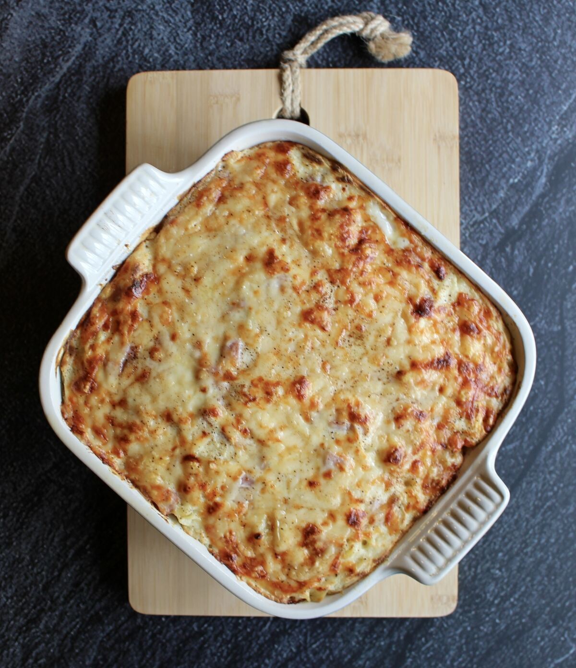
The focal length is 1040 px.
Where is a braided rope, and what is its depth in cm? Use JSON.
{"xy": [330, 30], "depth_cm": 66.2}
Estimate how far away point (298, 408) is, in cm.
58.3
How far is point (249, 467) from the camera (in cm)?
58.3
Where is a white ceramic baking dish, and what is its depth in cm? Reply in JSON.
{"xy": [450, 507], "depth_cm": 58.9}
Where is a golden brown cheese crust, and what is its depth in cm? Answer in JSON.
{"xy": [289, 373], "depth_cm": 58.4}
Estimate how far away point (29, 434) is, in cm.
67.6
